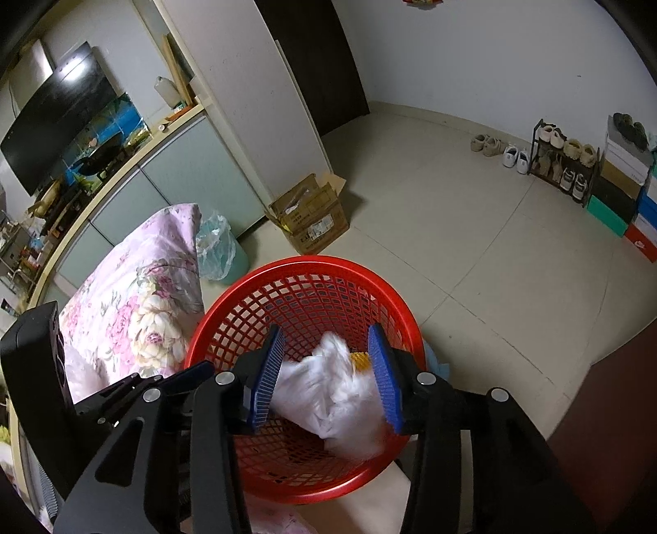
[request] 7 centimetres — is the point at 267,467 closer than that to the camera? Write 1 for yes and 0 for no.
[reply] 0
[request] Along the viewing direction, how far away is the point at 426,255, in cm?
[reply] about 96.4 centimetres
[request] The point at 520,383 and the point at 244,250: which of them is farther from the lens?
[reply] the point at 244,250
